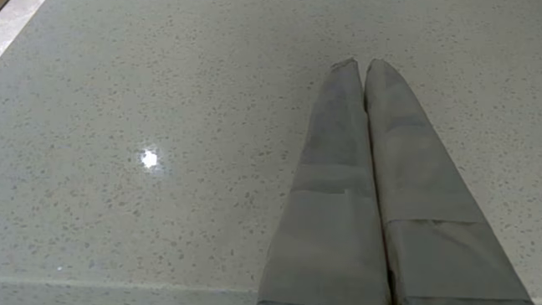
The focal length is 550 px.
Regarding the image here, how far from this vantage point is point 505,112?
43.3 cm

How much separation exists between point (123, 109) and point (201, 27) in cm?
13.1

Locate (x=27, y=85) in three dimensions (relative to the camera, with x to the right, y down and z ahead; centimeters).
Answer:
(-21.5, -6.0, 49.1)

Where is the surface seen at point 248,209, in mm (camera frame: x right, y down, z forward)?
(-15, 39, 384)

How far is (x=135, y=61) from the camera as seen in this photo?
1.669 ft

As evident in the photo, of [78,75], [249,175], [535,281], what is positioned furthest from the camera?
[78,75]

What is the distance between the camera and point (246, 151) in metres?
0.421

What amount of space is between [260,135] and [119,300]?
0.516ft

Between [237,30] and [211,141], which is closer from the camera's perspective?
[211,141]

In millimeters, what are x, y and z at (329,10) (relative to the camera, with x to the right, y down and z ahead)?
(62, -149, 553)

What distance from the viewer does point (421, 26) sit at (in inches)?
20.67

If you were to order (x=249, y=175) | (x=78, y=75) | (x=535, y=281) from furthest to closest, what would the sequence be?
(x=78, y=75)
(x=249, y=175)
(x=535, y=281)

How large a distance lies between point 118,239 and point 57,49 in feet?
0.790

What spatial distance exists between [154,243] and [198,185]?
0.176 feet

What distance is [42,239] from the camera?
0.381 metres

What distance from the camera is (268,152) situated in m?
0.419

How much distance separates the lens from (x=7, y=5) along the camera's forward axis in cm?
241.8

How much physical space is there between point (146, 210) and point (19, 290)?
92 millimetres

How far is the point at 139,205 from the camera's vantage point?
15.46 inches

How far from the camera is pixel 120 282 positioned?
0.352 meters

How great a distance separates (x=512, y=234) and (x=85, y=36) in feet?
1.400
